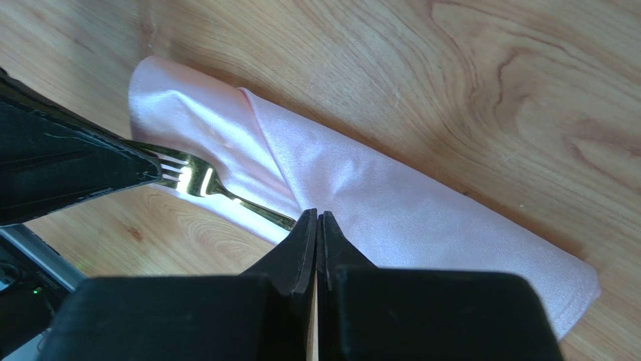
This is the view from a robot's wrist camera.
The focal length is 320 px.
**What is the depth value of point [321, 164] (metres)?**
0.170 m

**Point [193, 249] vs point [526, 39], which is nearer the lens?**
Point [526, 39]

**Estimate how far from the lens the slim silver metal fork located at [197, 183] is. [metres]**
0.194 m

**between point [79, 129] and point [222, 206] which is further from camera**
Point [222, 206]

**How much distance separates the camera from point [599, 121] (metres)?**
0.131 m

**For this image, determine the depth of point [376, 312]. [metres]**
0.031 m

